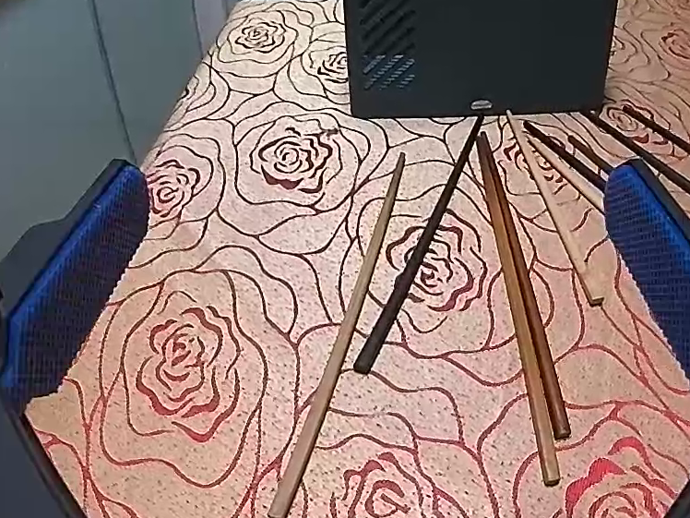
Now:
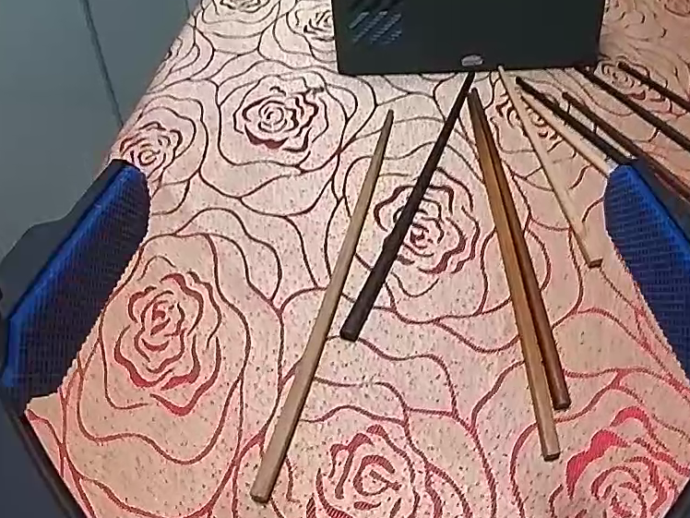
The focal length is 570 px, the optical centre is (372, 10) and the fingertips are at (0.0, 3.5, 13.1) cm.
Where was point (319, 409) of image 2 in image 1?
[333, 437]
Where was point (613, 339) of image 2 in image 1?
[612, 374]
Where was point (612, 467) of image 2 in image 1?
[608, 493]
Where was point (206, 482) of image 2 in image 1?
[225, 504]
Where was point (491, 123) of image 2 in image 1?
[499, 166]
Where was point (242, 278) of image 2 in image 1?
[259, 313]
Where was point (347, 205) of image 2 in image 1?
[360, 245]
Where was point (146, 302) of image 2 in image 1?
[166, 334]
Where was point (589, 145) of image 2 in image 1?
[593, 188]
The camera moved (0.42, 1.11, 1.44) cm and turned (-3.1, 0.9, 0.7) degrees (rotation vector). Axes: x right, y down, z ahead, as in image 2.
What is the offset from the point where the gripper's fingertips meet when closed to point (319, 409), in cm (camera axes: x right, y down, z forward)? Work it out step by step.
Same point in image 1: (333, 437)
Lens distortion: too large to triangulate
Depth by eye ≈ 19.6 cm
Right of the camera ≈ -2.2 cm
Down from the camera ≈ 16.8 cm
From the fingertips = (right, down, depth) - fingertips = (-2.2, 16.8, 19.6) - (0.0, 3.5, 13.1) = (-2.2, 13.3, 6.5) cm
Between the fingers? no
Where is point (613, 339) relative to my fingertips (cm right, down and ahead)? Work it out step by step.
Same point in image 1: (612, 374)
Lens distortion: too large to triangulate
Depth by eye ≈ 21.4 cm
Right of the camera ≈ 11.2 cm
Down from the camera ≈ 15.2 cm
From the fingertips = (right, down, depth) - fingertips = (11.2, 15.2, 21.4) - (0.0, 3.5, 13.1) = (11.2, 11.7, 8.3) cm
Between the fingers? no
